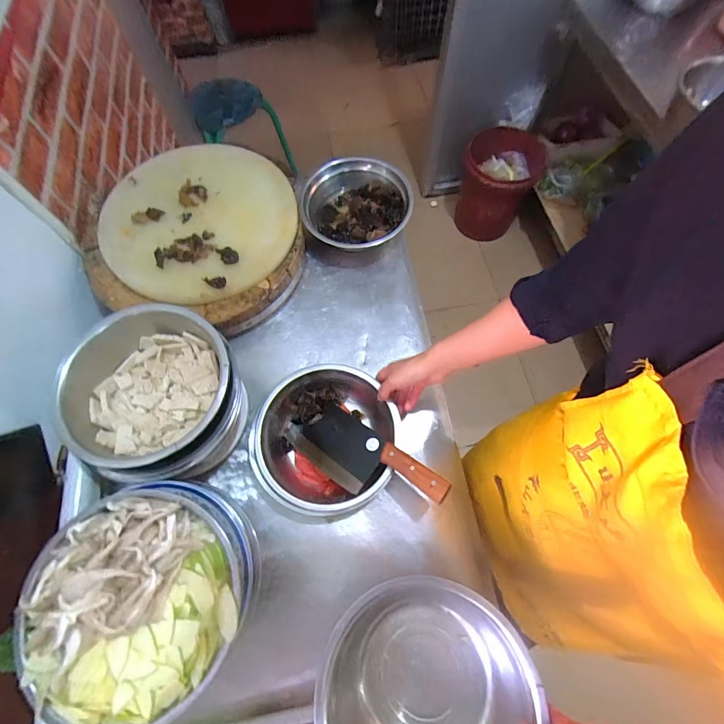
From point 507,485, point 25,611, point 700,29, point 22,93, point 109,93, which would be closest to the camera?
point 25,611

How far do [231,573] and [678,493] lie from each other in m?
0.443

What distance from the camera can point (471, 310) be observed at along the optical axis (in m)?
1.711

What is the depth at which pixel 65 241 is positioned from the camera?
68.1 cm

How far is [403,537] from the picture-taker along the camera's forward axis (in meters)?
0.610

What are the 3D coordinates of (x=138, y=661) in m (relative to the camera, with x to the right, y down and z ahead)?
(-0.233, 0.313, 0.388)

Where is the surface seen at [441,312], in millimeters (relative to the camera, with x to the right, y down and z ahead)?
(364, -228, 1709)

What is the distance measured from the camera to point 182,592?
1.372 feet

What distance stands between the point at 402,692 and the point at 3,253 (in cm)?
91.5

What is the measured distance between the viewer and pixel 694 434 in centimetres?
21.1

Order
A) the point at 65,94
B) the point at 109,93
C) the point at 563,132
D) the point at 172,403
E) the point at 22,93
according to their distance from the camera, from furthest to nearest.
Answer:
1. the point at 563,132
2. the point at 109,93
3. the point at 65,94
4. the point at 22,93
5. the point at 172,403

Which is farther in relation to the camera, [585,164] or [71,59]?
[585,164]

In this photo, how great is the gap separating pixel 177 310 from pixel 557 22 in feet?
5.571

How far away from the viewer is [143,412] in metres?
0.574

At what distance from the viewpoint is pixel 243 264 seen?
27.32 inches

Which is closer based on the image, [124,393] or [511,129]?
[124,393]

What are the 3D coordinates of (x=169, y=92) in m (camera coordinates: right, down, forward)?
(-0.613, -0.859, 1.181)

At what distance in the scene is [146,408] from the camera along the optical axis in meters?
0.578

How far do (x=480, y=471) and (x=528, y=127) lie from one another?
72.91 inches

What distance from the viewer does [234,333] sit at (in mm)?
721

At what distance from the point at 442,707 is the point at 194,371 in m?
0.569

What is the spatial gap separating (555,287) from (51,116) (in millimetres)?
971

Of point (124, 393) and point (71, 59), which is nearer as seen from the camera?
point (124, 393)
